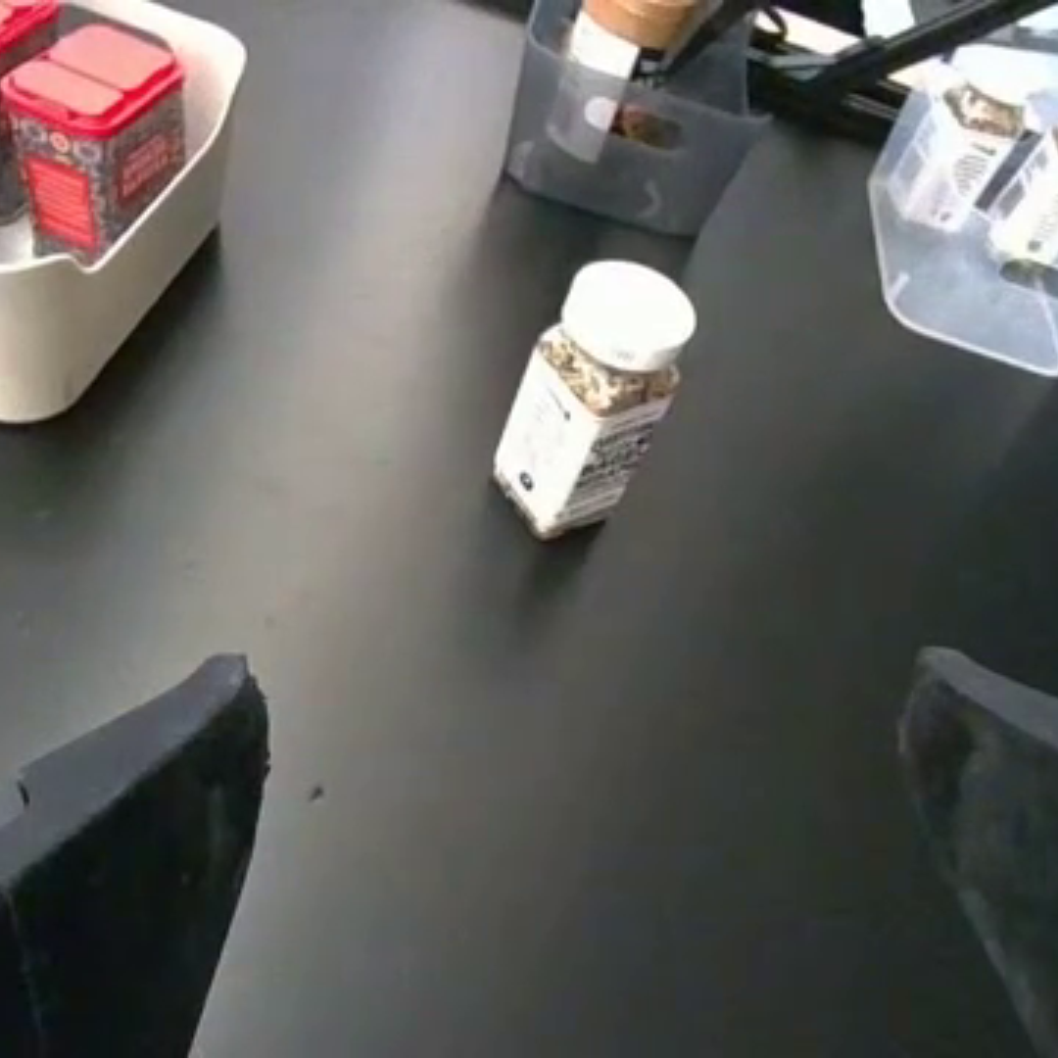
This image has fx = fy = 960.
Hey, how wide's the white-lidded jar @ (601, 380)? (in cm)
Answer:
About 5.3 cm, judging by the image.
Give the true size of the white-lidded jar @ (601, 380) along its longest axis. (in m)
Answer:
I make the white-lidded jar @ (601, 380) about 0.110 m.
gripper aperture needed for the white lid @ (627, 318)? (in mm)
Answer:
Maybe 42 mm.
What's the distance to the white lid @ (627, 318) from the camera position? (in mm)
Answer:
Looks like 324 mm.
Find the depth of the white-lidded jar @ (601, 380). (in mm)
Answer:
Its depth is about 332 mm.
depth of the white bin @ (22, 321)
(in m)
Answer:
It's about 0.324 m away.
